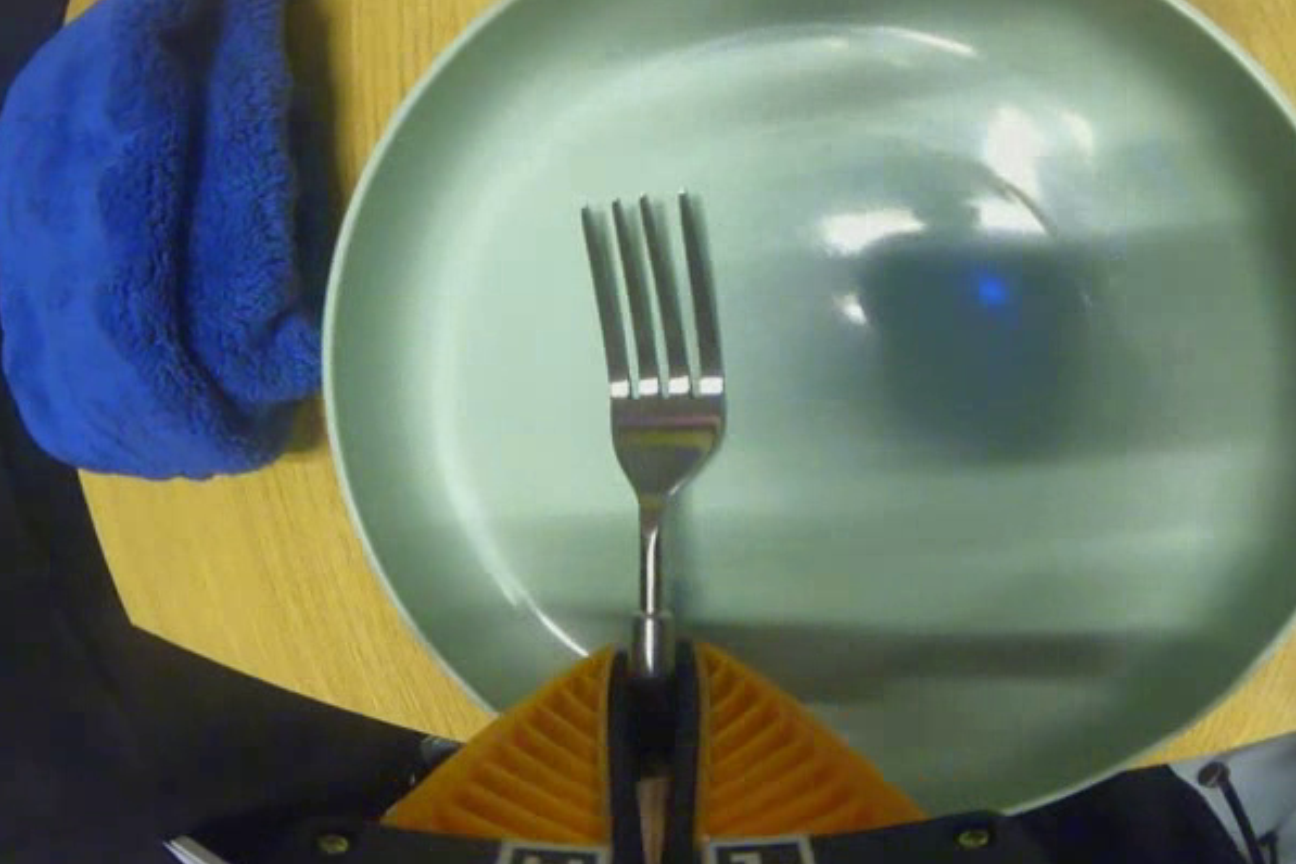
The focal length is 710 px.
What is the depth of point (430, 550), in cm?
14.5
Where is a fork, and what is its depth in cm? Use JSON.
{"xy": [665, 404], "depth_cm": 13.4}
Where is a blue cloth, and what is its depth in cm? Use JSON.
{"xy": [163, 333], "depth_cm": 13.6}
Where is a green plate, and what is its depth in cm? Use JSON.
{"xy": [1012, 517], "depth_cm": 11.3}
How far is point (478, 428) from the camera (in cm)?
14.5
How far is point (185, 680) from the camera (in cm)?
44.3
